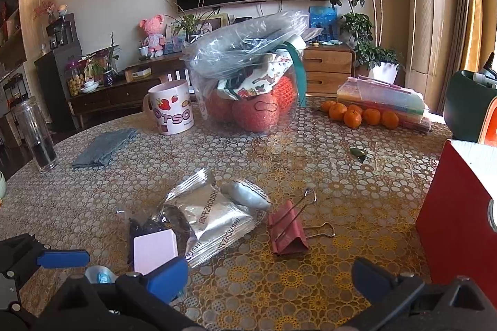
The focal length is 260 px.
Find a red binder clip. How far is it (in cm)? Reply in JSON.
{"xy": [289, 231], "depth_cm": 24.0}
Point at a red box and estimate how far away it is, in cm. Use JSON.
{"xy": [484, 247], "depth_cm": 13.1}
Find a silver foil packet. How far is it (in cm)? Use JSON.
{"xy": [211, 219], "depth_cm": 24.5}
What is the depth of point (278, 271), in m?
0.232
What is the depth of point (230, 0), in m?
1.442
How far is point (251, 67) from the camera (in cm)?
39.3
